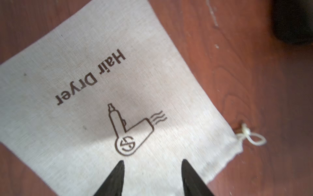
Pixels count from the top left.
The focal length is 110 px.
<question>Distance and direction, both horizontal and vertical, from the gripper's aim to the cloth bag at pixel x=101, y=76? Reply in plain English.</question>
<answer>To point right at the cloth bag at pixel x=101, y=76, I need to shift 2.5 inches left and 2.1 inches up.</answer>
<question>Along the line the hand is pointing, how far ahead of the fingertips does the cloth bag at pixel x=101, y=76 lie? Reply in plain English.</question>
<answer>Ignoring sideways offset, the cloth bag at pixel x=101, y=76 is ahead of the fingertips along the gripper's axis by 2.6 inches.</answer>
